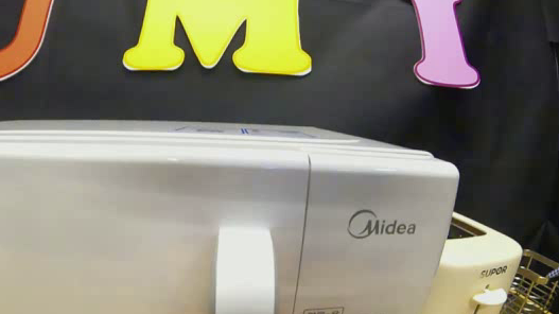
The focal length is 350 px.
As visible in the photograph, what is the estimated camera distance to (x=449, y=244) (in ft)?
0.777

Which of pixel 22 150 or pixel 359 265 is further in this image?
pixel 359 265

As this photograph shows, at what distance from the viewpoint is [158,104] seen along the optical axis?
21.72 inches

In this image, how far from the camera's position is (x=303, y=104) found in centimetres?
59.0

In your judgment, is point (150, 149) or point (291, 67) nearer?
point (150, 149)

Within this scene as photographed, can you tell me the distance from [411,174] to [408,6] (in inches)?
25.38

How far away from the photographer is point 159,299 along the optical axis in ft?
0.377

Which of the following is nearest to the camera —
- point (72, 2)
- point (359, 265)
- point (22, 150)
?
point (22, 150)

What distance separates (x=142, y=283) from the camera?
0.113 metres

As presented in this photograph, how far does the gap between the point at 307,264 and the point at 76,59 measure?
59.7cm

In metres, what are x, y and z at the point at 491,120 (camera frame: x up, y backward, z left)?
(0.100, -0.641, -0.469)

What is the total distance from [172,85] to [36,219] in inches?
19.39

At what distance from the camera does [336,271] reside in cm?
12.6

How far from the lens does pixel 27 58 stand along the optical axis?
1.592 feet

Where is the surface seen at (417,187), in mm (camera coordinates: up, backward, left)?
(-13, -126, -55)

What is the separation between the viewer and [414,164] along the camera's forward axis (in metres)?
0.127

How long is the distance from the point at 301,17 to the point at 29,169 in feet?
1.944
